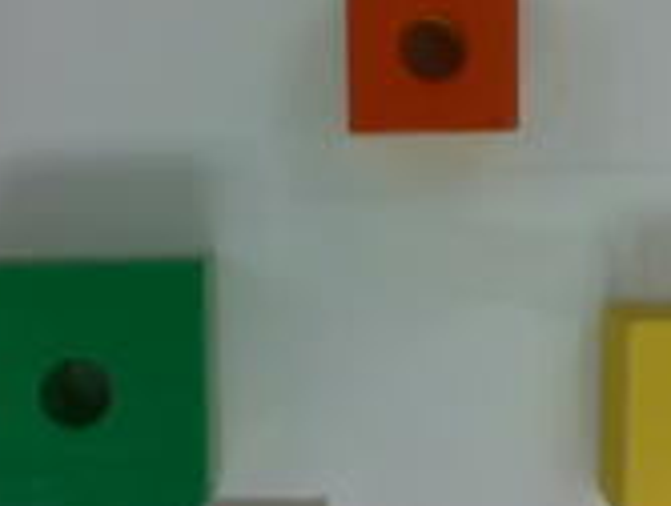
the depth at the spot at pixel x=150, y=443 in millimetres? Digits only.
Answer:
292
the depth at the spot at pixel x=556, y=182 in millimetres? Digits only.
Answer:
315
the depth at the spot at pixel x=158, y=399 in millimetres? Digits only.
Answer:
291
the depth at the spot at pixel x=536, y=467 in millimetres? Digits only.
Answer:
321
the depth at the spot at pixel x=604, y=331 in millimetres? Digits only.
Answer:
317
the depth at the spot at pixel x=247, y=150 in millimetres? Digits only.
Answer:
315
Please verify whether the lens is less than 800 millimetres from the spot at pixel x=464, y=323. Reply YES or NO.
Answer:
YES
